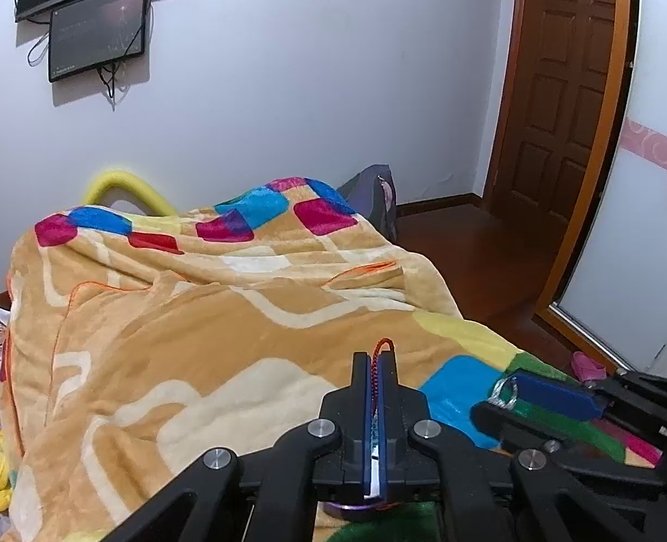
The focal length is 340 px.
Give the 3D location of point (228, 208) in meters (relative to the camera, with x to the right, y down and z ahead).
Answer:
(-0.248, -0.145, 0.750)

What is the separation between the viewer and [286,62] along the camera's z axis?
1.195 meters

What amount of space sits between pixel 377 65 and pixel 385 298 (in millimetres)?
1361

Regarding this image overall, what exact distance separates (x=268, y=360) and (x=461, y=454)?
0.901 feet

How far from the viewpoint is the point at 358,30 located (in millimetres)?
1232

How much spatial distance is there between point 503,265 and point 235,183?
1.359 m

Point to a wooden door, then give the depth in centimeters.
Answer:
(555,77), 130.7 centimeters

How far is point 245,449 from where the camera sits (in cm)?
24.9

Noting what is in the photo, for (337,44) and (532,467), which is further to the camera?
(337,44)

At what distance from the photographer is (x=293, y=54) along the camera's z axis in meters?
1.189

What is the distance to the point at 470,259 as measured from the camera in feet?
5.290

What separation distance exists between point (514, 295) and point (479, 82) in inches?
51.60

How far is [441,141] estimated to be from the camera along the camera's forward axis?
1.803 m

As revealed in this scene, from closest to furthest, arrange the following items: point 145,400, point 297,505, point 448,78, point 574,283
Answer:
point 297,505 → point 145,400 → point 574,283 → point 448,78

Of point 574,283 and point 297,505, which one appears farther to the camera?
point 574,283

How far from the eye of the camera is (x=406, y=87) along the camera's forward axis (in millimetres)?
1502

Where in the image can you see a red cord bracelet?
(379, 347)

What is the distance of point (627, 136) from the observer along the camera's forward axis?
68.7 centimetres

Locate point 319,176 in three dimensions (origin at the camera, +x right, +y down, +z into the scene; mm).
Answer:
(-72, -452, 1577)
